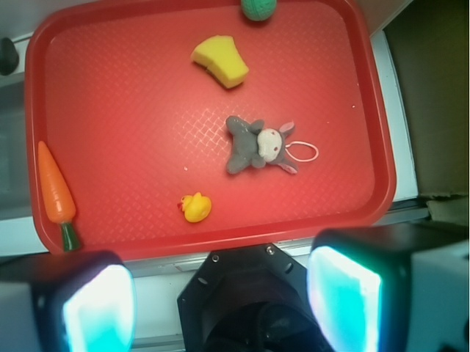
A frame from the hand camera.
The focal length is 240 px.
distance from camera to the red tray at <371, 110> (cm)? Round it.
Roughly 28 cm
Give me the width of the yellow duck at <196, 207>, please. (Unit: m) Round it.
Roughly 0.03 m
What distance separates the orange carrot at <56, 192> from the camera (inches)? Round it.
Roughly 10 in
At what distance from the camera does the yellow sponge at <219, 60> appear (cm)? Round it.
Roughly 25 cm
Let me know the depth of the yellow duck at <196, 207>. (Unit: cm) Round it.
Roughly 25 cm
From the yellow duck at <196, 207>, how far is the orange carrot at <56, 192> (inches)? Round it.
Roughly 6 in
